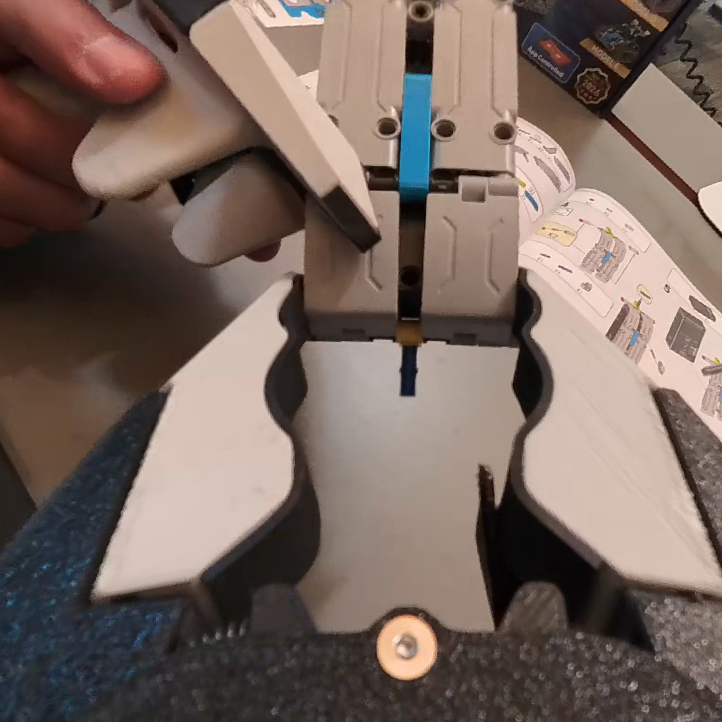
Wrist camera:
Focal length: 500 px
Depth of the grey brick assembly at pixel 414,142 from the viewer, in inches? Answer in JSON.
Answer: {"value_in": 5.1}
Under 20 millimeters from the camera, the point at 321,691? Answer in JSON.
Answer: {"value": false}
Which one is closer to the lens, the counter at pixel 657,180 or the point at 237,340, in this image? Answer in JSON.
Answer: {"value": "point at 237,340"}
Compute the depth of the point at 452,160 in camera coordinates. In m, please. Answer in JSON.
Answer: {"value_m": 0.128}
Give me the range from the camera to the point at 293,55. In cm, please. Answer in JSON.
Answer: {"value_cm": 33.2}
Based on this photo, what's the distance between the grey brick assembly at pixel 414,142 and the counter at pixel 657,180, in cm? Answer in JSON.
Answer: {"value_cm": 38.2}
